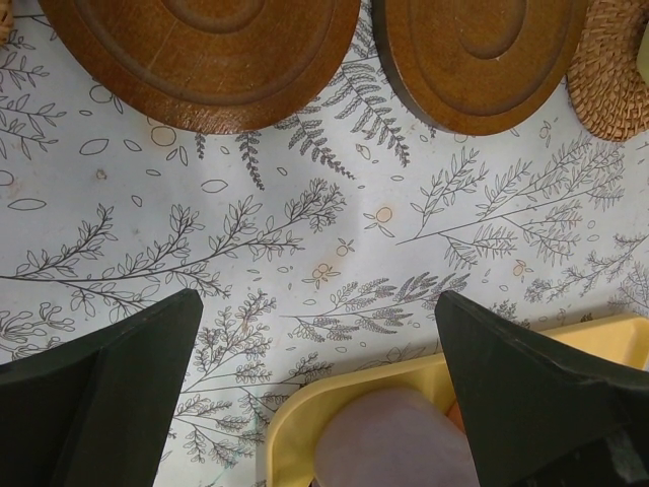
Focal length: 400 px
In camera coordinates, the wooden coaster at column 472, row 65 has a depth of 0.178 meters.
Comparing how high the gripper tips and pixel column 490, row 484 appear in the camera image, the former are higher.
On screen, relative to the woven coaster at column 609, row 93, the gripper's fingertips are lower.
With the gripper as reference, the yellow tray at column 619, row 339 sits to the right.
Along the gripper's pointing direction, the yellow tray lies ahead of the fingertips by 0.060 meters.
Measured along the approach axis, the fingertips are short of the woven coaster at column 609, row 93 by 0.123 meters.
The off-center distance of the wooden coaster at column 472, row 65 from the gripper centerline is 0.070 meters right.
